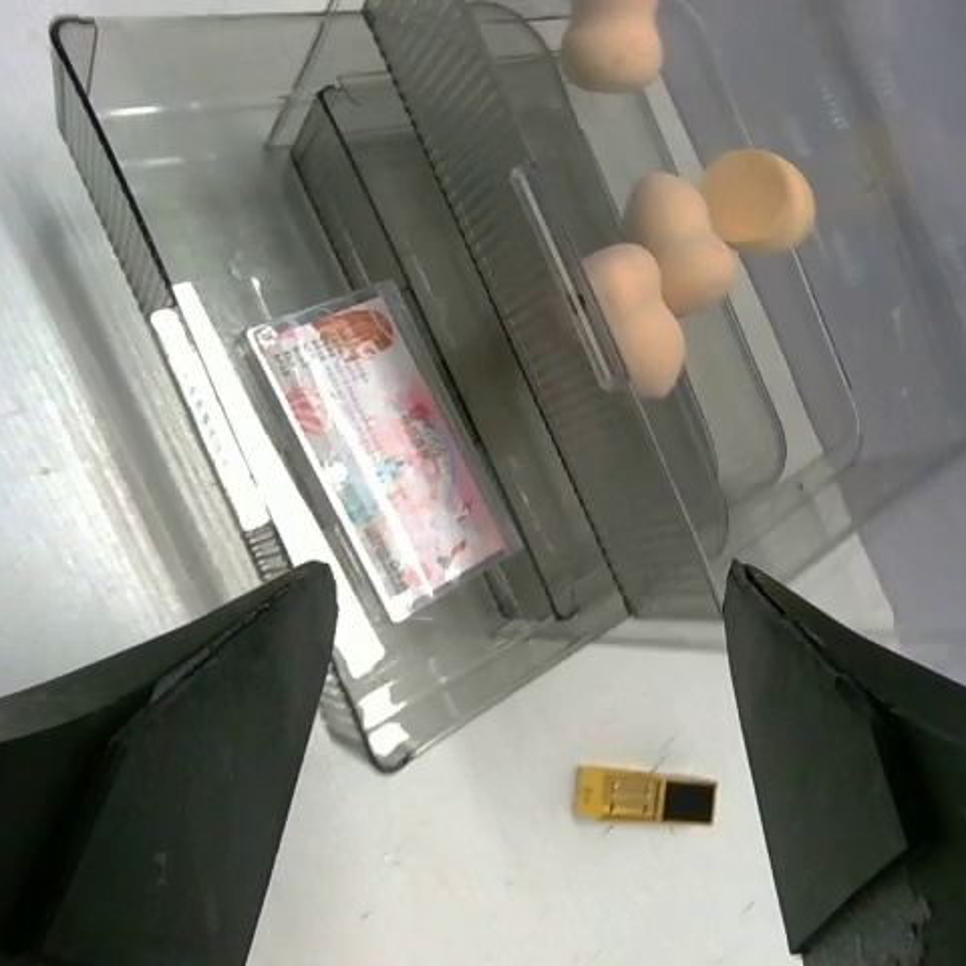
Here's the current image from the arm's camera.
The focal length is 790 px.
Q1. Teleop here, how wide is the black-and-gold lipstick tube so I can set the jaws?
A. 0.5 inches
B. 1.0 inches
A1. B. 1.0 inches

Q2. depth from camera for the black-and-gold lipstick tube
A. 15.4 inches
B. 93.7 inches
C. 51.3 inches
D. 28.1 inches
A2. A. 15.4 inches

